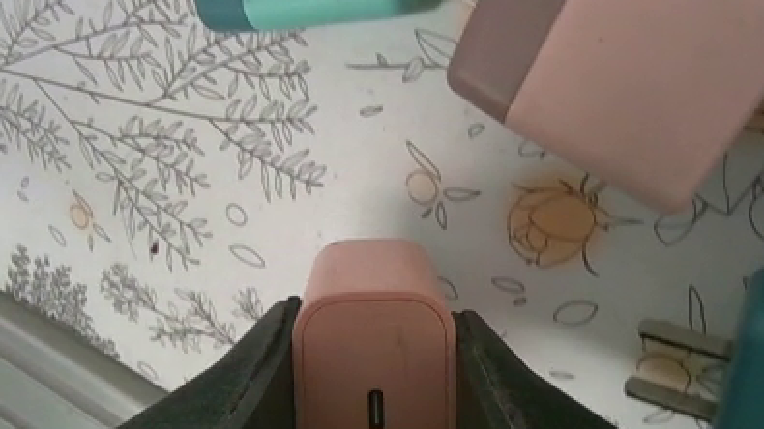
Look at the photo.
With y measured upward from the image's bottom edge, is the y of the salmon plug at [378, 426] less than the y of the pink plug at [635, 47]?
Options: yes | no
yes
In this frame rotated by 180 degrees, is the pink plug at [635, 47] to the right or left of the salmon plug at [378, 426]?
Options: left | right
left
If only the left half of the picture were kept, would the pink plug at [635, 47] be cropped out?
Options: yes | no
yes
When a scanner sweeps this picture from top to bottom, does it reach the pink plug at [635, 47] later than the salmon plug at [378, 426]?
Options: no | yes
no
